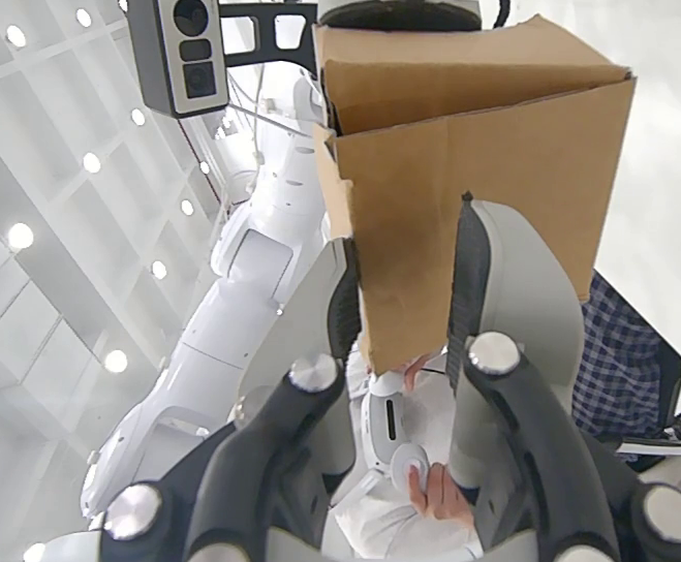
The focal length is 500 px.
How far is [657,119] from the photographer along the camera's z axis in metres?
0.262

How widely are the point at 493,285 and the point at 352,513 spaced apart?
33.62 inches

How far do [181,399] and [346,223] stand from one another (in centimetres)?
48.4

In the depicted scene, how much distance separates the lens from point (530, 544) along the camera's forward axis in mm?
63

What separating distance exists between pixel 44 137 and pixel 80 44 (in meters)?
1.472

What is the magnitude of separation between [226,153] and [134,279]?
230.7 centimetres

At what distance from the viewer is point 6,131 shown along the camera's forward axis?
4687 mm

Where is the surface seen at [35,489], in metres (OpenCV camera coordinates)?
(-2.386, 1.619, 4.275)

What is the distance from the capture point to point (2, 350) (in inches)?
169.81

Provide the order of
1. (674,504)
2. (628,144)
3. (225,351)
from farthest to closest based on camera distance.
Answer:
(225,351), (628,144), (674,504)

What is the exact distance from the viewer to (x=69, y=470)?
4.621 m

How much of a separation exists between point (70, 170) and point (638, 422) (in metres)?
5.821

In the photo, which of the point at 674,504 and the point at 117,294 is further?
the point at 117,294

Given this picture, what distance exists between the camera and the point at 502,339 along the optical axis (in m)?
0.087

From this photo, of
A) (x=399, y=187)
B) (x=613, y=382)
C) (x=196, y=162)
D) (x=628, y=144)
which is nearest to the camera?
(x=399, y=187)

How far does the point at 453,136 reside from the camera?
0.132 meters

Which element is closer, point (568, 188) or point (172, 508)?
point (172, 508)

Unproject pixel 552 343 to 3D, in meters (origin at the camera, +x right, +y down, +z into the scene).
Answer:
(0.041, 0.012, 0.093)

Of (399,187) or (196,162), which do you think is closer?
(399,187)

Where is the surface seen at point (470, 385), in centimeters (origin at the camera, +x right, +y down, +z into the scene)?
(2.3, 1.8, 8.7)

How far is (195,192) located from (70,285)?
2455 mm

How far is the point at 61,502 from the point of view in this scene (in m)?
4.473

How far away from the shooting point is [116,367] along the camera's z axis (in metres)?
5.594
